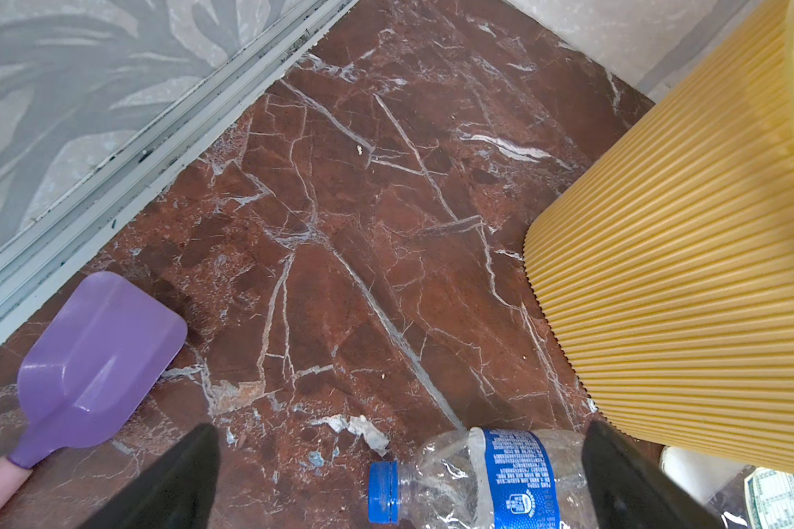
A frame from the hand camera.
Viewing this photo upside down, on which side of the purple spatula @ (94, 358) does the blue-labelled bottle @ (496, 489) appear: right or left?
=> left
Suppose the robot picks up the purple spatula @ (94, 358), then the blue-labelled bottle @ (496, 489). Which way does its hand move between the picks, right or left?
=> right
